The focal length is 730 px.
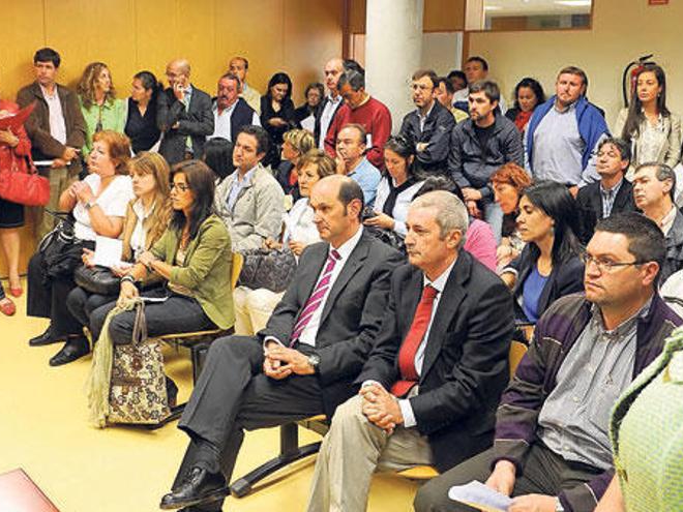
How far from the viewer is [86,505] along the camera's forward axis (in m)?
3.05

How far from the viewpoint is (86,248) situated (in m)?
4.53

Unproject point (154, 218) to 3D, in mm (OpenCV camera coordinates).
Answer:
(-1075, -214, 4220)

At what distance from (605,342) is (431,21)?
6655mm

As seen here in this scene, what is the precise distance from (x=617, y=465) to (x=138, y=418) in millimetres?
3117

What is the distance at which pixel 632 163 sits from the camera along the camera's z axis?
5.19 metres

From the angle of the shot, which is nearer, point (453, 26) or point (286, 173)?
point (286, 173)

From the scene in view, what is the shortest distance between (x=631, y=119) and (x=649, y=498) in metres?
4.75

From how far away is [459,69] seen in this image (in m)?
8.07

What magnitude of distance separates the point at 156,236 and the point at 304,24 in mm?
4864

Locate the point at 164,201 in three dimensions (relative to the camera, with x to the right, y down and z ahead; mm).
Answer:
(-1027, -317, 4243)

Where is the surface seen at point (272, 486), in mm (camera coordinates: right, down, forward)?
(-302, 1014, 3222)

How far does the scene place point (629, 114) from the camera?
5.15m

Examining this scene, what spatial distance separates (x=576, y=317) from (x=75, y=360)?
10.9 ft

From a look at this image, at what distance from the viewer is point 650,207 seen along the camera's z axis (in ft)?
12.6

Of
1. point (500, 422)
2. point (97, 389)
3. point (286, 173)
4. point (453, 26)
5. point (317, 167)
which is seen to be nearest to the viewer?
point (500, 422)

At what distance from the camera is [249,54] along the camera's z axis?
307 inches

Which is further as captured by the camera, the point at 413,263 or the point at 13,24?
the point at 13,24

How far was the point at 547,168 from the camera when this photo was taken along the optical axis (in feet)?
16.9

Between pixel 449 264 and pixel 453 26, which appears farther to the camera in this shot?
pixel 453 26

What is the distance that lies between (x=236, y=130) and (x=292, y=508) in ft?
13.6

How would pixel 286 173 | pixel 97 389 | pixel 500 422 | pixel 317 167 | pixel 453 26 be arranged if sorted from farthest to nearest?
pixel 453 26
pixel 286 173
pixel 317 167
pixel 97 389
pixel 500 422

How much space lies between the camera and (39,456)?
345 centimetres
